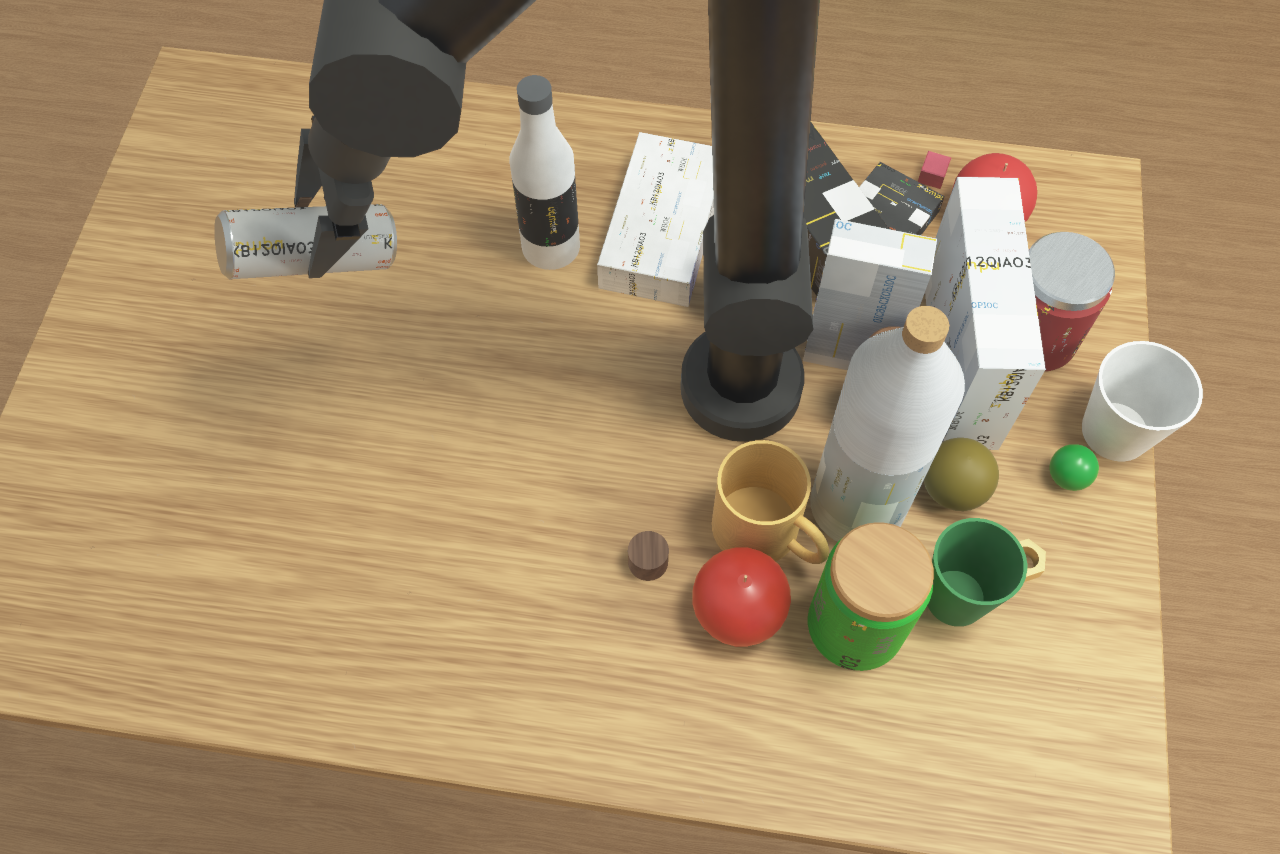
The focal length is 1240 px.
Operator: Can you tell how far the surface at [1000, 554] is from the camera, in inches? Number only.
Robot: 41.5
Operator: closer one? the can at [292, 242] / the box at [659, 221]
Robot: can
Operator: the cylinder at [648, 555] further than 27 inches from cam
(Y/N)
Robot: Y
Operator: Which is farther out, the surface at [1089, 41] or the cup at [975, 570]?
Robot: surface at [1089, 41]
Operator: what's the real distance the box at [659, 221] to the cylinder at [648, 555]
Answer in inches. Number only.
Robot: 13.8
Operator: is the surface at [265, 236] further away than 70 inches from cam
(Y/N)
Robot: N
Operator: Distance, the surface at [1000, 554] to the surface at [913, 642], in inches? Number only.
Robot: 4.3
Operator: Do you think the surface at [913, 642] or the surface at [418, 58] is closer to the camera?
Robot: surface at [418, 58]
